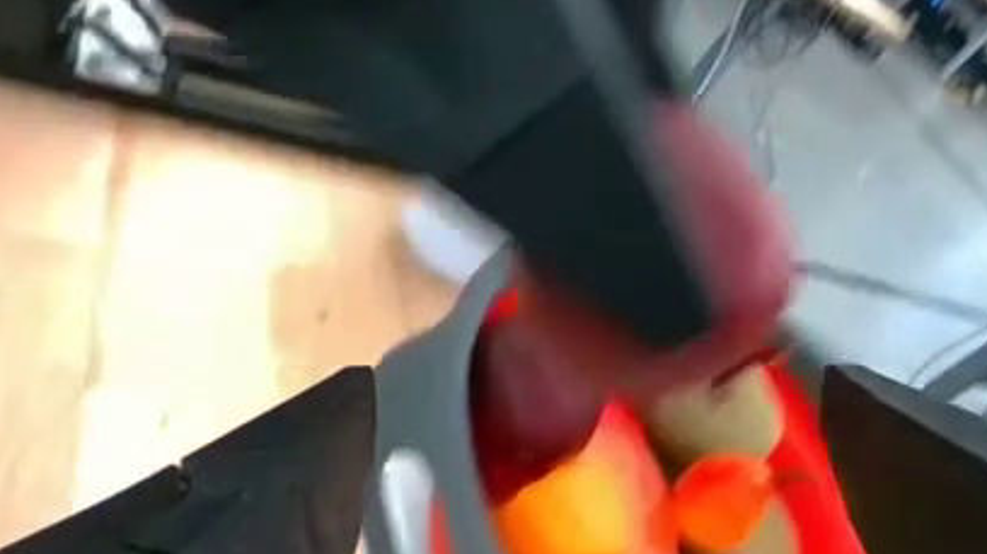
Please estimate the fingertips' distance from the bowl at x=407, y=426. 9.1 centimetres.
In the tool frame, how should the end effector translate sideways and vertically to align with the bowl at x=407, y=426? Left by 3.8 centimetres / down by 4.7 centimetres.
